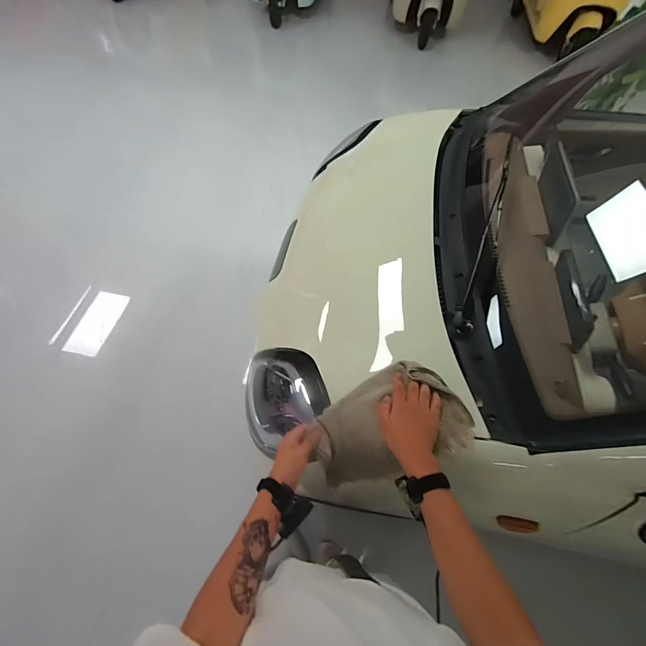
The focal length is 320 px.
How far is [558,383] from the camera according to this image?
574 millimetres

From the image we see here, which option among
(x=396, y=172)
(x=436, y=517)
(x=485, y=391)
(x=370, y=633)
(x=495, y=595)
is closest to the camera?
(x=370, y=633)

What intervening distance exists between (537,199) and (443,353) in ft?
2.009

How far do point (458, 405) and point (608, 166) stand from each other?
4.819ft

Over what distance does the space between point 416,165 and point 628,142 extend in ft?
2.620

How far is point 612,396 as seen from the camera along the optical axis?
65.7 centimetres

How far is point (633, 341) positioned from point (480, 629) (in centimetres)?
72.4

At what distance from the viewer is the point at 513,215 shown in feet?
2.977

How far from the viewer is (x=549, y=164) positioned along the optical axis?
0.921 meters

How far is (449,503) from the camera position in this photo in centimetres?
47.6

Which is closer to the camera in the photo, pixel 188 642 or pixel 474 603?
pixel 188 642

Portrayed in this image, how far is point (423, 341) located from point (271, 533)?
45.1 centimetres

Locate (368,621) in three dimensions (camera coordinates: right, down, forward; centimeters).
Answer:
(4.2, 27.7, 30.0)

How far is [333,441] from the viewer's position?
61.6 cm

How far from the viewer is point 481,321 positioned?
0.708m

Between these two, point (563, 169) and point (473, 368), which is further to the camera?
point (563, 169)

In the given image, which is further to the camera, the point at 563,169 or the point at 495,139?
the point at 495,139

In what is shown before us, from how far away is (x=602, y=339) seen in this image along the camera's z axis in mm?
810

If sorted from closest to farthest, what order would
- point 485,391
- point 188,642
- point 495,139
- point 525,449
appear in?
point 188,642, point 525,449, point 485,391, point 495,139

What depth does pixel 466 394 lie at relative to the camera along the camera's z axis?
1.996 feet

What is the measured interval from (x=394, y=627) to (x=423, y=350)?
46.2 cm

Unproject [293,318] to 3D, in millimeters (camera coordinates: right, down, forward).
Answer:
(-112, -16, 1236)

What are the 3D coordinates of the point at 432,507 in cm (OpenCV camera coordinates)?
(16.3, 27.3, 47.9)
